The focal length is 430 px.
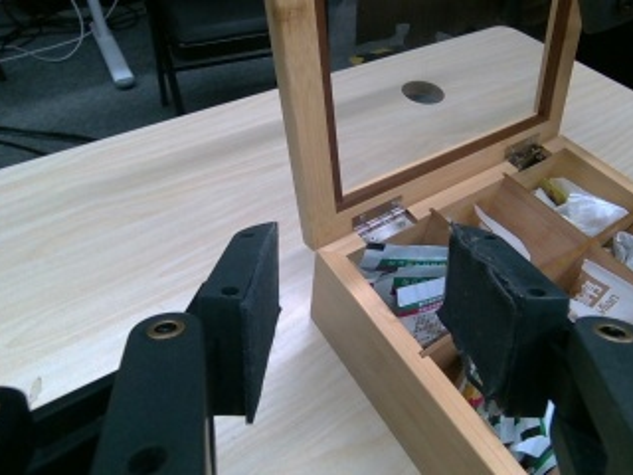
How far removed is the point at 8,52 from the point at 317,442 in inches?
81.07

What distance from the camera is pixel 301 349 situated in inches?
11.11

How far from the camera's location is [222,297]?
0.238ft

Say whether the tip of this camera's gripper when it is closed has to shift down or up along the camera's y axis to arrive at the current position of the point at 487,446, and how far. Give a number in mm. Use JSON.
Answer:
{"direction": "down", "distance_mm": 80}

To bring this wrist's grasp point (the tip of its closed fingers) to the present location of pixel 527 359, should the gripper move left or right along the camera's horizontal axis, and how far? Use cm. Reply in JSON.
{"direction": "right", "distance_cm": 2.5}

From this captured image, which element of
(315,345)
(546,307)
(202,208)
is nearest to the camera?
(546,307)

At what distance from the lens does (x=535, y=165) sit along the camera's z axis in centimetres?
30.7

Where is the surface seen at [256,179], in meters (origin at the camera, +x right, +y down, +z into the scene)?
(-0.054, -0.052, 0.385)

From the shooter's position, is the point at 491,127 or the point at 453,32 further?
the point at 491,127

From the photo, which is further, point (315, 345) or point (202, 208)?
point (202, 208)

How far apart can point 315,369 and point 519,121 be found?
0.226 metres

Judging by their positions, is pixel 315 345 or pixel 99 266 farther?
pixel 99 266

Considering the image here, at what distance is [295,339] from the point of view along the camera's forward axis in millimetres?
287

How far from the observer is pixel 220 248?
0.333m

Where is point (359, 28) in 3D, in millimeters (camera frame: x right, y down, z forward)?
(21, -103, 211)

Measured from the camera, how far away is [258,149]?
16.25 inches

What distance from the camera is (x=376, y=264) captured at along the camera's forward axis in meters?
0.234

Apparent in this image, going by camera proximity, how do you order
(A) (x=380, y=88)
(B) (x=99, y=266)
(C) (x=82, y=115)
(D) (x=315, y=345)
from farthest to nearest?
(C) (x=82, y=115)
(B) (x=99, y=266)
(D) (x=315, y=345)
(A) (x=380, y=88)

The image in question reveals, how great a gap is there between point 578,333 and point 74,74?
6.309ft

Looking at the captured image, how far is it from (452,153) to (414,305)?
0.385 ft

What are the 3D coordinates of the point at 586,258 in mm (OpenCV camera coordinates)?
(163, 13, 253)

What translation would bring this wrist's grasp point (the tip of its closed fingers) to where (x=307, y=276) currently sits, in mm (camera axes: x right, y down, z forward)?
(-19, 21, 207)

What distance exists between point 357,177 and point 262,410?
0.149 meters

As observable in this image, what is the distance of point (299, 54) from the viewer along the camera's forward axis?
187 millimetres

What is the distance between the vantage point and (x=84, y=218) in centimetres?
34.5

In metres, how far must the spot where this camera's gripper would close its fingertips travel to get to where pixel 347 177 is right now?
0.138

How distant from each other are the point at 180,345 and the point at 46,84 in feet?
6.134
